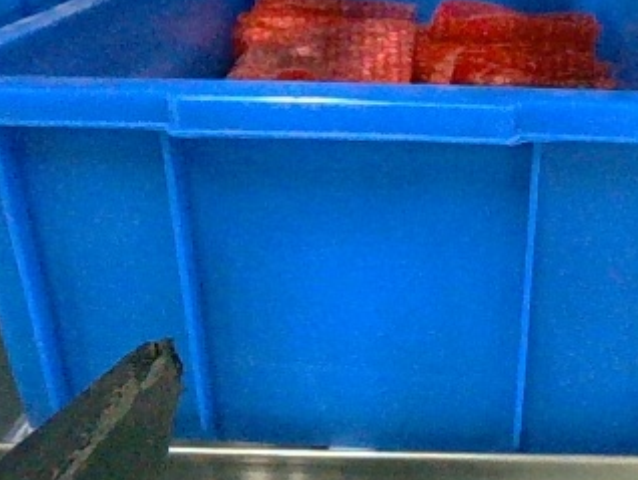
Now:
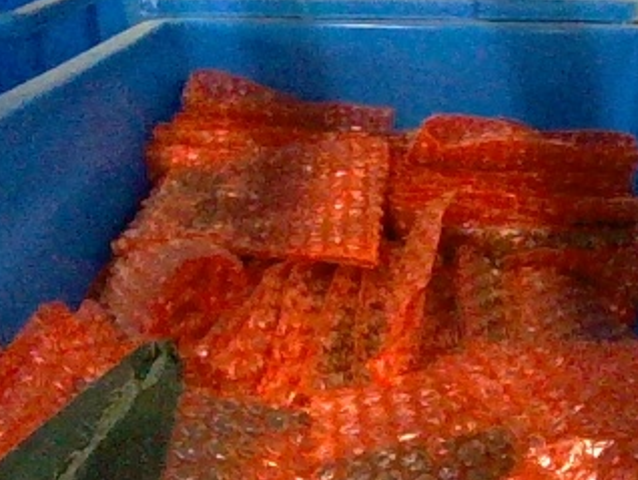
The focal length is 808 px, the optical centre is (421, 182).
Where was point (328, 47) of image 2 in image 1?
out of view
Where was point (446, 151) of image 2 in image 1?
[456, 24]
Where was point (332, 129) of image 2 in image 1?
[370, 16]
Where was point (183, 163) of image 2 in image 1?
[261, 39]
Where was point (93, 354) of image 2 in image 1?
hidden
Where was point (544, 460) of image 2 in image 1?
hidden
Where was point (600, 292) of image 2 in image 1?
hidden
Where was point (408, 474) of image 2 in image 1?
hidden
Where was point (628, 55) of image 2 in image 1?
out of view
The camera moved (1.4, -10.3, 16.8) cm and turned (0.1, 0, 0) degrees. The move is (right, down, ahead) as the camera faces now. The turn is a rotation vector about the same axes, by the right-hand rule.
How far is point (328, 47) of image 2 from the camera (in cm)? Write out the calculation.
In image 1: out of view, so can't triangulate
Depth by eye ≈ 53.8 cm
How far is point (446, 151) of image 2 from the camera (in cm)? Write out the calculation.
In image 1: (456, 24)
Lens distortion: small
With the camera's turn undone = (456, 24) rotated by (-0.1, 0, 0) degrees = (456, 25)
Parallax in y = 25 − 151 = -126 px
Pixels from centre = 25 − 182 = -157 px
Depth = (focal length × move down − pixels from centre × move ahead) / parallax = (808 × (-10.3) − (-157) × 16.8) / (-126) = (-8322.4 − (-2637.6)) / (-126) = -5684.8 / (-126) = 45.1 cm
